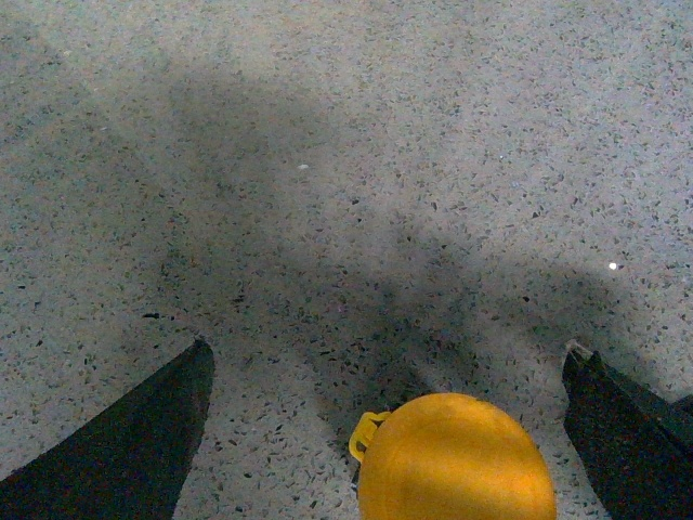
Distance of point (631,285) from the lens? roughly 0.170 metres
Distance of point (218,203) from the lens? roughly 0.194 metres
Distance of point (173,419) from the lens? roughly 0.081 metres
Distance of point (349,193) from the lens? roughly 0.193 metres
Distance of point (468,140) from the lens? roughly 0.204 metres
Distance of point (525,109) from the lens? roughly 0.211 metres
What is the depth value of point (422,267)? roughly 0.176 metres
